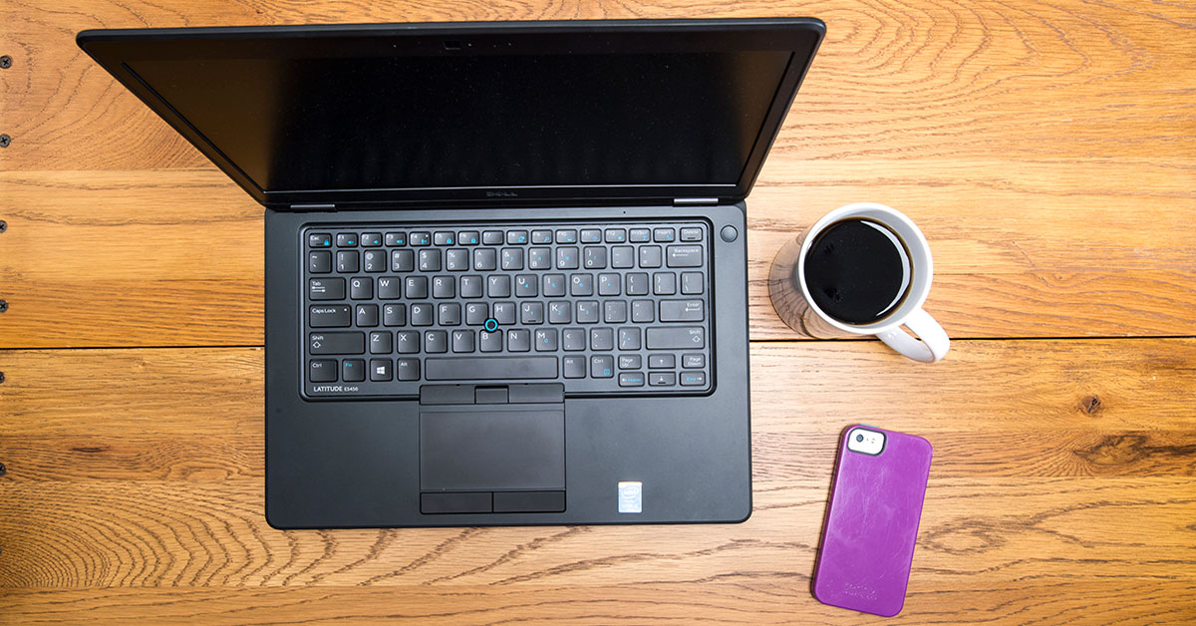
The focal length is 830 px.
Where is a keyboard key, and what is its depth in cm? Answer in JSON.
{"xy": [489, 368], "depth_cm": 53.2}
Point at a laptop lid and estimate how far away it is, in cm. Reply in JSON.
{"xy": [472, 108], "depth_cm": 43.4}
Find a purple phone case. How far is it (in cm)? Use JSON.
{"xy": [873, 524], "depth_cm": 55.3}
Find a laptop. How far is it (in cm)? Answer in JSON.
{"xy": [490, 252], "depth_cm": 53.5}
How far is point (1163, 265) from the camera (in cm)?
56.9
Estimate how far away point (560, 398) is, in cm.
53.4
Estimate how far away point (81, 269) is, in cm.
56.7
